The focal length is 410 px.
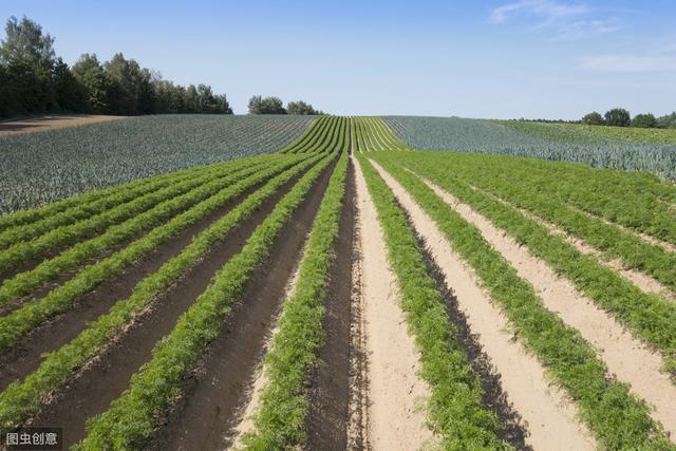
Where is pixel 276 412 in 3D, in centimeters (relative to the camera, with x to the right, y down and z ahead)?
(-118, 357, 775)

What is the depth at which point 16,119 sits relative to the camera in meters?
78.4

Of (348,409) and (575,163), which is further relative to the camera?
(575,163)

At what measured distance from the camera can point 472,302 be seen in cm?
1248

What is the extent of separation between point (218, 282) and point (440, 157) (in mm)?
33848

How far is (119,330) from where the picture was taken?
10750mm

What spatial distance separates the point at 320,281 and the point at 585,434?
26.4ft

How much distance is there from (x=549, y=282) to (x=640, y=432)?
20.1 feet

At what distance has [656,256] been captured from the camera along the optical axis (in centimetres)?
1188

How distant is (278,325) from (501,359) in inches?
237

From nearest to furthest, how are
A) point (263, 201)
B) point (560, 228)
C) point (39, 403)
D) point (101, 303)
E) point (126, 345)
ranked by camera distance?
point (39, 403) < point (126, 345) < point (101, 303) < point (560, 228) < point (263, 201)

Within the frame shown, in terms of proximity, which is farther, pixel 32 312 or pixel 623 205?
pixel 623 205

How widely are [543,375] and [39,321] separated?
12612 mm

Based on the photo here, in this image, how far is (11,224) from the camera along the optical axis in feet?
61.4

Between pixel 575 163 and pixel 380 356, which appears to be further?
pixel 575 163

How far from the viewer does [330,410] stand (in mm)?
8523

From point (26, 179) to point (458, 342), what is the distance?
36377mm

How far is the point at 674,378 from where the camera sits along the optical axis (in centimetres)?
802

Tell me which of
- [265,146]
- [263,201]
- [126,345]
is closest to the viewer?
[126,345]

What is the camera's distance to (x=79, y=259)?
1493 centimetres

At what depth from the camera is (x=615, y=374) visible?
8594 mm

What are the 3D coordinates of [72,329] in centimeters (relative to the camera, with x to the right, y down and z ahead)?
(-732, 285, 1118)

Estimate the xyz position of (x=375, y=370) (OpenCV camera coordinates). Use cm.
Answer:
(93, 361, 1010)
